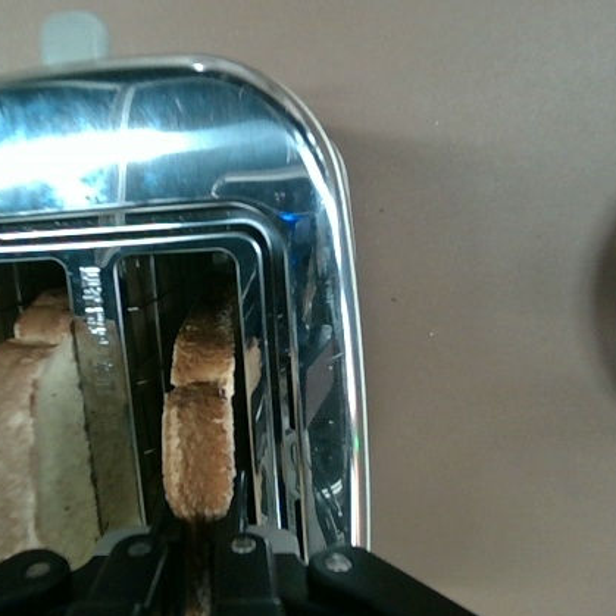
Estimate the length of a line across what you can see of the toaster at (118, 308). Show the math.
True size ≈ 13.7 cm
Endpoints: (98, 61), (134, 500)
Size in pixels = √((134 - 98)² + (500 - 61)²) = 440 px
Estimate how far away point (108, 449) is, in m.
0.180
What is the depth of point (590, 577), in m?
0.349
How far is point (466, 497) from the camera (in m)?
0.352
